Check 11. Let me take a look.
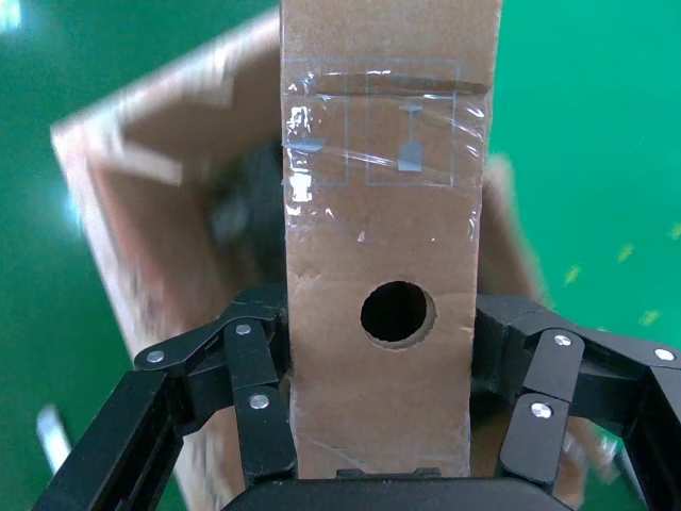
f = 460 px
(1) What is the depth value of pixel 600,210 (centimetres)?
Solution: 48.6 cm
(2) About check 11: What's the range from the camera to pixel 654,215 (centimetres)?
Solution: 48.0 cm
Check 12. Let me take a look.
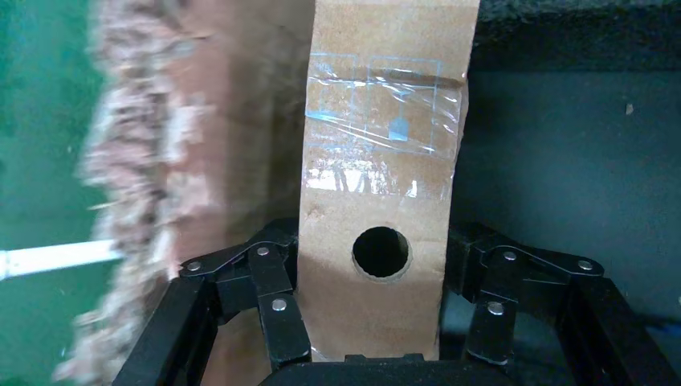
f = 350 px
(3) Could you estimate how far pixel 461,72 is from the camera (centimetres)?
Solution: 11.9 cm
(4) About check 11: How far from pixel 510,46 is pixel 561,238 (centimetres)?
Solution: 20.6 cm
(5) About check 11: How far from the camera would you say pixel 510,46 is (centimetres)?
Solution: 47.6 cm
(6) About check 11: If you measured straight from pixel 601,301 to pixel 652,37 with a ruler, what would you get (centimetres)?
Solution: 26.9 cm
